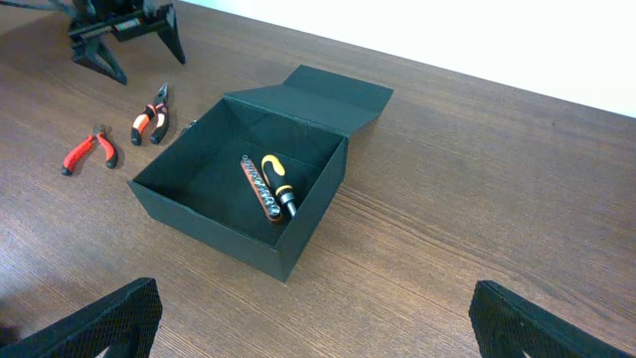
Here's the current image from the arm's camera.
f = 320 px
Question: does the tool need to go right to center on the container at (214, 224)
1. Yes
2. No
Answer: 2

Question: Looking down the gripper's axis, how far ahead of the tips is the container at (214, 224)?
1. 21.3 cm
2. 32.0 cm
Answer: 1

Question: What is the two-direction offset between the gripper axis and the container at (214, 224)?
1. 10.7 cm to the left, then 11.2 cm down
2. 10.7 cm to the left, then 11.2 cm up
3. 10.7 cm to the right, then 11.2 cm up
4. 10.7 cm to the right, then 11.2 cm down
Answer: 1

